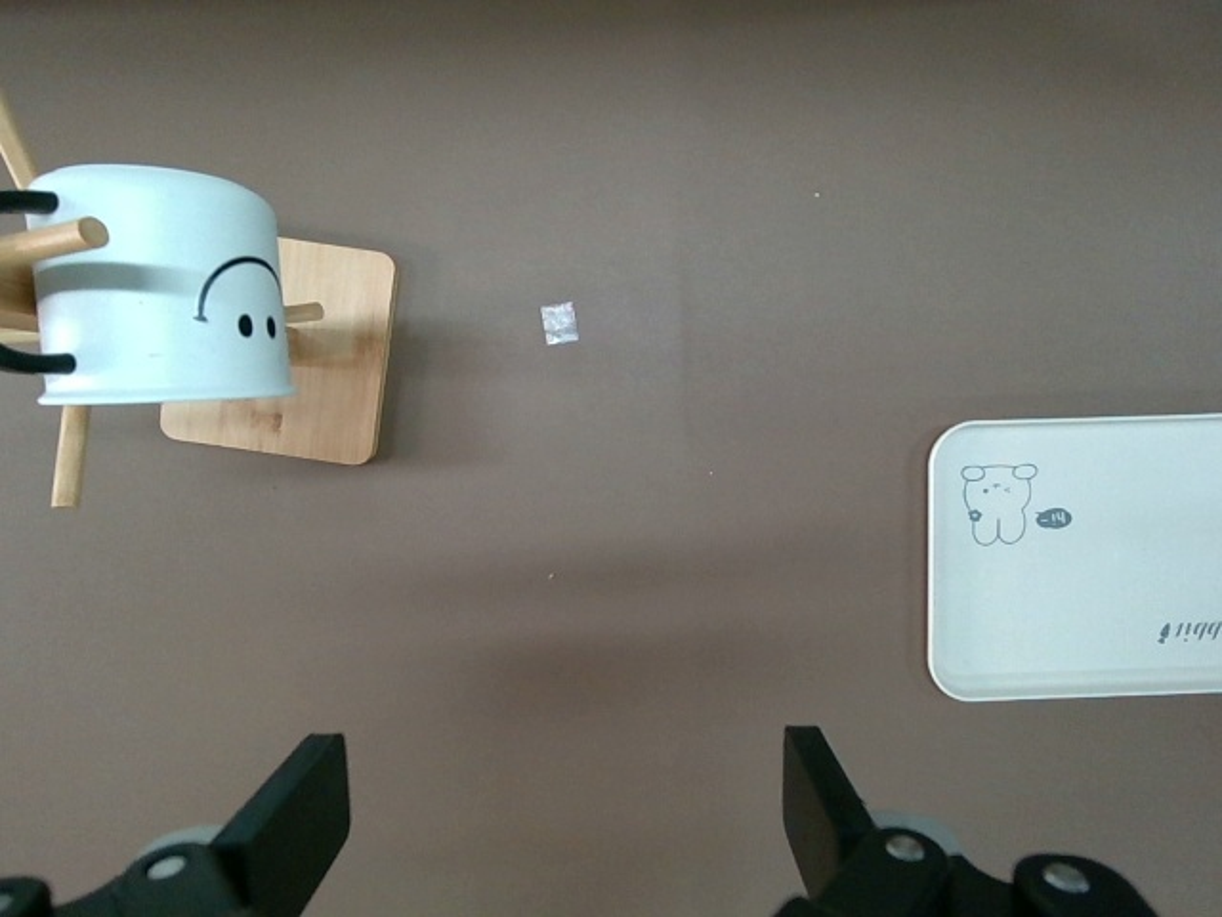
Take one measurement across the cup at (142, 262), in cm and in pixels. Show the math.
Actual size ≈ 8.4 cm
Edge pixels: (140, 167), (147, 402)
Apparent size = √((147 − 140)² + (402 − 167)²) = 235 px
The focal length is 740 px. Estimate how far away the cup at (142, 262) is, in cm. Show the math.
Depth = focal length × actual size ÷ apparent size = 740 × 8.4 ÷ 235 = 26.5 cm
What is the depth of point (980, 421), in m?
0.565
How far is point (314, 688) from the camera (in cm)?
57.4
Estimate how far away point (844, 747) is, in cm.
58.3
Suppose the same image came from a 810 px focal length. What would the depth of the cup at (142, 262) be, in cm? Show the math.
Depth = focal length × actual size ÷ apparent size = 810 × 8.4 ÷ 235 = 29.0 cm
